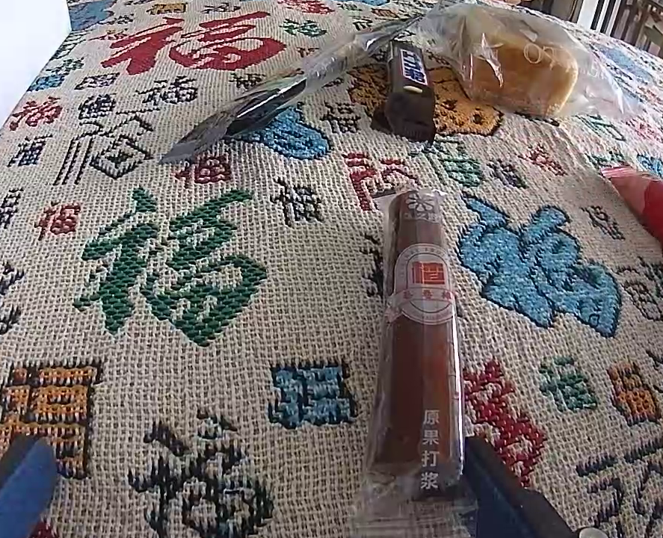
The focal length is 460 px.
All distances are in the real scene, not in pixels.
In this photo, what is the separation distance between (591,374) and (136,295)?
0.507 feet

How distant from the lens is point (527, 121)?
25.3 cm

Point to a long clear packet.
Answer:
[264, 101]

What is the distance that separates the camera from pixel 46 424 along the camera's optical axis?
0.333ft

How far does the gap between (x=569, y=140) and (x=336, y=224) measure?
17.7 centimetres

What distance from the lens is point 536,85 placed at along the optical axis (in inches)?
9.52

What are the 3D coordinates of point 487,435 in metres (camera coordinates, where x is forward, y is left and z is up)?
(0.120, -0.046, -0.046)

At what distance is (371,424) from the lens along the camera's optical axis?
0.12 m

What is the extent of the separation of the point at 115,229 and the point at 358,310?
9.0cm

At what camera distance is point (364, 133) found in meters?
0.21

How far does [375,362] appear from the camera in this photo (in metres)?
0.13

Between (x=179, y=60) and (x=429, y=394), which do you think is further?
(x=179, y=60)

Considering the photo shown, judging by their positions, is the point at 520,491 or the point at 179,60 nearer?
the point at 520,491

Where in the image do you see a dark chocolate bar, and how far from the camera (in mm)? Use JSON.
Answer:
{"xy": [410, 90], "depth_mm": 213}

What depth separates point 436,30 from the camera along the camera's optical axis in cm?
29.5

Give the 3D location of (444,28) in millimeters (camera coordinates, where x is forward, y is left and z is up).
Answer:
(283, -84, 166)

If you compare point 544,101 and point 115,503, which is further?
point 544,101

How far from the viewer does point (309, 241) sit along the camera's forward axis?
6.26 inches

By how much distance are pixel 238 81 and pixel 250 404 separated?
0.607 feet
